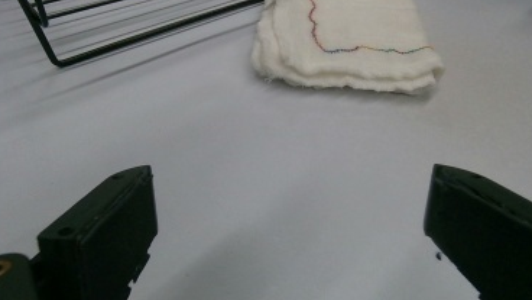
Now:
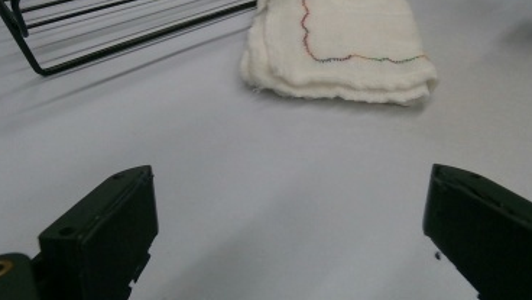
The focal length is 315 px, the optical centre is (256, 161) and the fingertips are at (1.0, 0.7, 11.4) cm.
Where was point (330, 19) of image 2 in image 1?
[336, 12]
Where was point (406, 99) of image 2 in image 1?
[414, 87]
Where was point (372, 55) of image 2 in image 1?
[378, 47]
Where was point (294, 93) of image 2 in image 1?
[304, 82]
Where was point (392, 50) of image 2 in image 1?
[398, 41]
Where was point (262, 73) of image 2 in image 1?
[273, 63]
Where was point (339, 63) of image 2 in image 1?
[347, 53]
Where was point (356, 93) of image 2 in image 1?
[364, 82]
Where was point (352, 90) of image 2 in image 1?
[360, 79]
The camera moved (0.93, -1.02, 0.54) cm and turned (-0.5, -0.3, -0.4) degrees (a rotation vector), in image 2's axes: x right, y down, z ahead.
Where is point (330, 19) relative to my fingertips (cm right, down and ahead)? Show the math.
Match in image 1: (336, 12)
Lens distortion: small
Corrected for the turn = (336, 12) rotated by (0.5, 0.3, 0.4) degrees = (339, 9)
Parallax in y = 9 - 19 = -10 px
Pixels from centre = 9 - 161 = -152 px
Depth = (focal length * move down - pixels from centre * move ahead) / parallax = (315 * (-1.02) - (-152) * 0.54) / (-10) = (-321.3 - (-82.08)) / (-10) = -239.22 / (-10) = 23.9 cm
Right of the camera = (x - centre x) * depth / focal length = (330 - 256) * 23.9 / 315 = 5.6 cm
Down from the camera = (y - centre y) * depth / focal length = (19 - 161) * 23.9 / 315 = -10.8 cm
Offset = (right, down, depth) - fingertips = (5.6, -10.8, 23.9) - (1.0, 0.7, 11.4) = (4.6, -11.5, 12.5) cm
Would closing now pinch that exact spot? no
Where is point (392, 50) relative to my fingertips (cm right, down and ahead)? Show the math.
Match in image 1: (398, 41)
Lens distortion: small
Corrected for the turn = (398, 41) rotated by (0.5, 0.3, 0.4) degrees = (401, 39)
Parallax in y = 39 - 50 = -11 px
Pixels from centre = 39 - 161 = -122 px
Depth = (focal length * move down - pixels from centre * move ahead) / parallax = (315 * (-1.02) - (-122) * 0.54) / (-11) = (-321.3 - (-65.88)) / (-11) = -255.42 / (-11) = 23.2 cm
Right of the camera = (x - centre x) * depth / focal length = (392 - 256) * 23.2 / 315 = 10.0 cm
Down from the camera = (y - centre y) * depth / focal length = (50 - 161) * 23.2 / 315 = -8.2 cm
Offset = (right, down, depth) - fingertips = (10.0, -8.2, 23.2) - (1.0, 0.7, 11.4) = (9.0, -8.9, 11.8) cm
Would closing now pinch that exact spot? no
